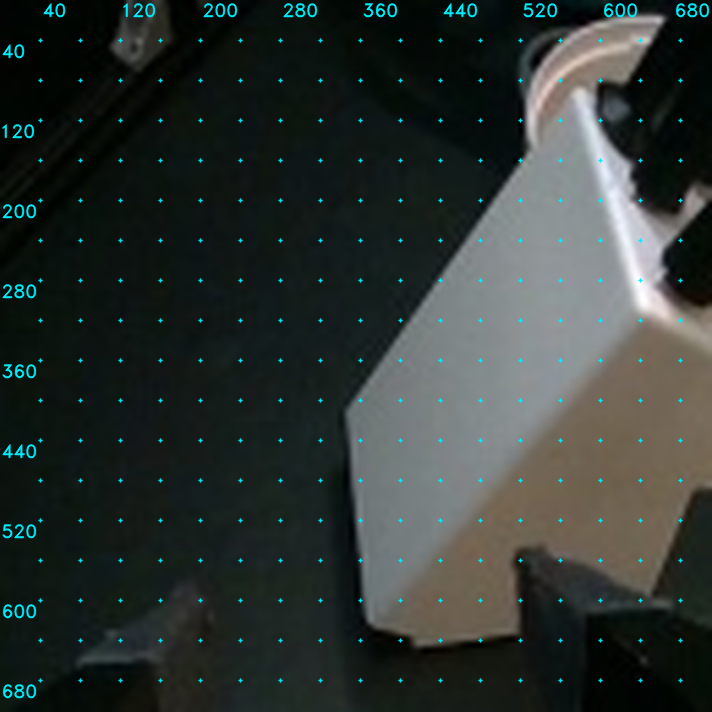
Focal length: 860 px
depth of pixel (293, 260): 37.2 cm
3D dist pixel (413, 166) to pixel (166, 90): 12.8 cm
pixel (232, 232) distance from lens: 38.1 cm
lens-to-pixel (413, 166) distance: 39.5 cm
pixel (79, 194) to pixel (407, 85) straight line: 15.8 cm
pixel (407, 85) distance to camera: 42.1 cm
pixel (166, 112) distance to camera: 42.0 cm
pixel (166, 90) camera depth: 43.0 cm
